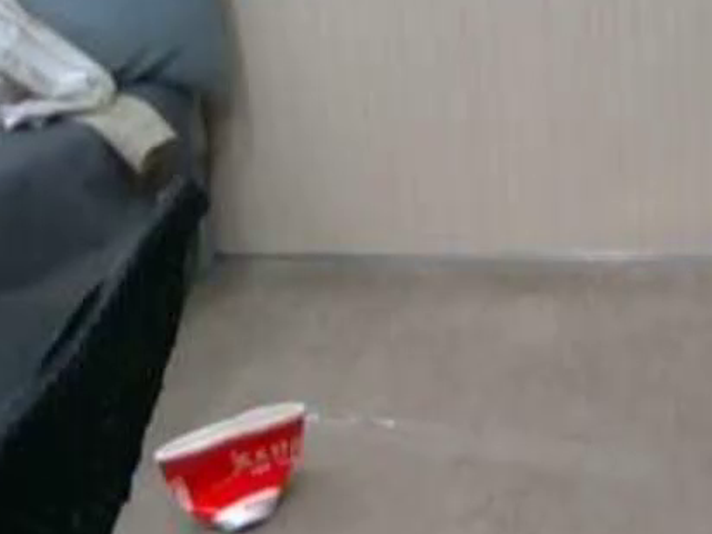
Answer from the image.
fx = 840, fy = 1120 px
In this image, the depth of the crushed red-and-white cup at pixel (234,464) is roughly 0.96 metres.
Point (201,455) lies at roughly 0.95 metres from the camera.
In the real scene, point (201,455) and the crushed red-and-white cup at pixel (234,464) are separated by 0.04 metres, point to point.
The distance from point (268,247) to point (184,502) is 0.66 metres.
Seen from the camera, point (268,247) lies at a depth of 1.59 metres.
